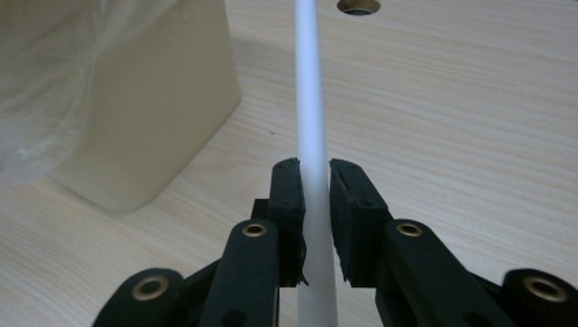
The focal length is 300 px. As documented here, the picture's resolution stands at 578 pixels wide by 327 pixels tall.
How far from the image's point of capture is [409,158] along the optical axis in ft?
0.68

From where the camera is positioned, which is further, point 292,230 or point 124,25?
point 124,25

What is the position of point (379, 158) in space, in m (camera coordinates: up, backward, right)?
(0.003, -0.208, 0.064)

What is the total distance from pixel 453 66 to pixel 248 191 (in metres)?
0.21

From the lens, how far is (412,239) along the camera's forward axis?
67mm

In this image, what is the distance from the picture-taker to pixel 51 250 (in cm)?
18.2

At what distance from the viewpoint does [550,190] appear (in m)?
0.19

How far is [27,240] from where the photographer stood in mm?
187

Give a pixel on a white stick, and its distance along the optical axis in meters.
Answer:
(310, 102), 0.129 meters

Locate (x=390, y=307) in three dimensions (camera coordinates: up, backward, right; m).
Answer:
(-0.034, -0.069, 0.024)

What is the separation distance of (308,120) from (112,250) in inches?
5.79

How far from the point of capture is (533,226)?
17.3 cm

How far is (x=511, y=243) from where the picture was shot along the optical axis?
0.17 m

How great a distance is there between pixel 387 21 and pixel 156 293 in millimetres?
340

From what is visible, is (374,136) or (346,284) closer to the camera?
(346,284)

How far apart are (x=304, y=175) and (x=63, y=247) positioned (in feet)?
0.56

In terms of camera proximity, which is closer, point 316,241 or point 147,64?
point 316,241

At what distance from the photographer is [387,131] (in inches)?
8.77
